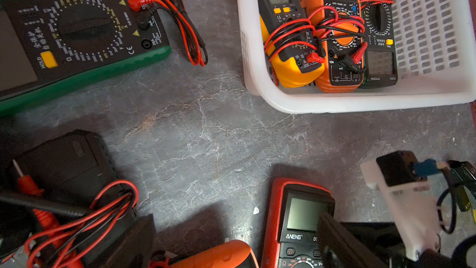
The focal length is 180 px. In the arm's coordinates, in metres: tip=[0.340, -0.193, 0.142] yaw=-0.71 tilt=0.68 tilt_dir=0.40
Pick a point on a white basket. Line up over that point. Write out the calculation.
White basket: at (341, 102)
Spot straight below the gripper: (197, 180)
Gap right in the picture: about 0.108 m
Gap up in the picture: about 0.073 m
Picture right, in the arm's axes = (cos(yaw), sin(yaw)) = (cos(-0.71), sin(-0.71)) = (0.758, -0.652)
Picture up, in the arm's axes = (-sin(yaw), cos(yaw)) = (0.652, 0.758)
Move = gap right * picture right + gap up * picture up = 0.108 * (0.758, -0.652) + 0.073 * (0.652, 0.758) = (0.129, -0.015) m
Target = tip + move = (0.340, -0.193) + (0.129, -0.015) = (0.469, -0.208) m
Length of the move = sqrt(0.129^2 + (-0.015)^2) = 0.130 m
Lined up before the move (within 0.02 m)? 0.130 >= 0.02, so no
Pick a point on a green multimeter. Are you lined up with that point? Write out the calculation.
Green multimeter: at (61, 41)
Spot straight below the gripper: (197, 180)
Gap right in the picture: about -0.129 m
Gap up in the picture: about 0.125 m
Picture right, in the arm's axes = (cos(yaw), sin(yaw)) = (cos(-0.71), sin(-0.71)) = (0.758, -0.652)
Picture up, in the arm's axes = (-sin(yaw), cos(yaw)) = (0.652, 0.758)
Move = gap right * picture right + gap up * picture up = -0.129 * (0.758, -0.652) + 0.125 * (0.652, 0.758) = (-0.016, 0.179) m
Target = tip + move = (0.340, -0.193) + (-0.016, 0.179) = (0.324, -0.014) m
Length of the move = sqrt((-0.016)^2 + 0.179^2) = 0.180 m
Lined up (within 0.02 m)? 0.180 >= 0.02, so no
